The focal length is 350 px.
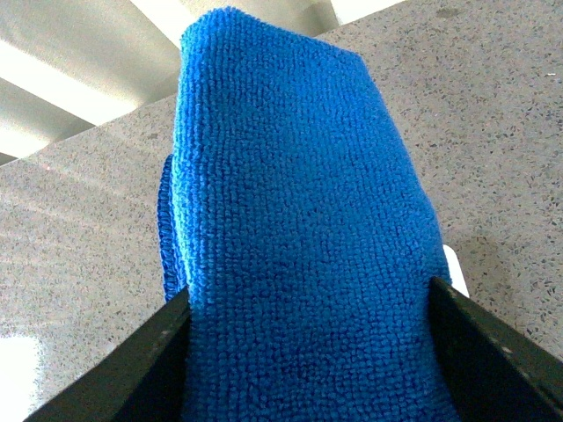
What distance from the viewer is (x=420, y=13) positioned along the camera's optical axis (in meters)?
0.269

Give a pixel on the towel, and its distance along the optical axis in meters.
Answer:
(290, 229), 0.090 meters

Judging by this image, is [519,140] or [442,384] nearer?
[442,384]

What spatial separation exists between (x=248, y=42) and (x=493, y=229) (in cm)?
18.3

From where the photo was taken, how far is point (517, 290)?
0.650 feet

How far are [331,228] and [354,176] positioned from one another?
1.9 cm

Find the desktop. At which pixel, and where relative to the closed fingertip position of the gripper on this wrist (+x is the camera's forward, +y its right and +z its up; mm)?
(79, 229), offset (264, -220, 8)

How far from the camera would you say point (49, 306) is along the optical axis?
0.355m

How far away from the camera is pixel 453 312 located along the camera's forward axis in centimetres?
8.4

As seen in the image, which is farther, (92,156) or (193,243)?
(92,156)

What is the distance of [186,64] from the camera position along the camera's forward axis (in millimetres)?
106

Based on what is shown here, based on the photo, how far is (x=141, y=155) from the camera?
1.169ft

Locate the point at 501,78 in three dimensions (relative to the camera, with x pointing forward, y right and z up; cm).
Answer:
(23.3, 14.8, 9.2)

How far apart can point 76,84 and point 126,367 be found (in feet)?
1.144

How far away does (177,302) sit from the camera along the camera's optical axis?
0.083 metres

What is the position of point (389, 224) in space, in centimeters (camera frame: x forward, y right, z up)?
(9.7, 3.0, -0.2)

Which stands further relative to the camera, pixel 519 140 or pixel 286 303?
pixel 519 140

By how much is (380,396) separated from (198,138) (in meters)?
0.077

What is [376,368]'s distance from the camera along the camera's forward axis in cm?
8.1
